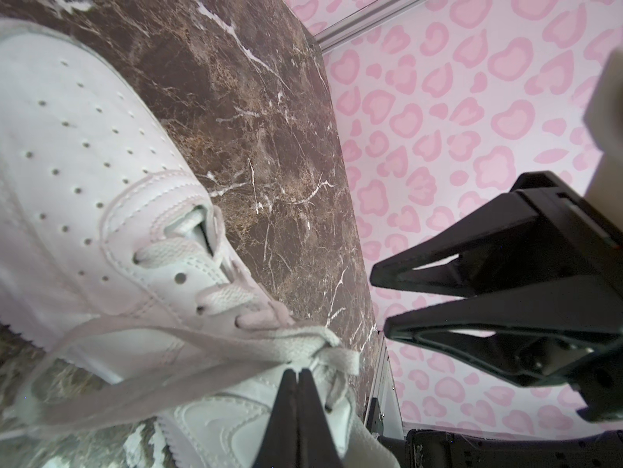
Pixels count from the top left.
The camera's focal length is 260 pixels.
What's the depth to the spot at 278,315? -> 11.2 centimeters.
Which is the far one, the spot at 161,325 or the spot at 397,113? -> The spot at 397,113.
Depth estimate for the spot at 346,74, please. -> 65.6 centimeters.
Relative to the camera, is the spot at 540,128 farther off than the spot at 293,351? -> Yep.
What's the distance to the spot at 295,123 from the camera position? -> 39.9 centimeters.
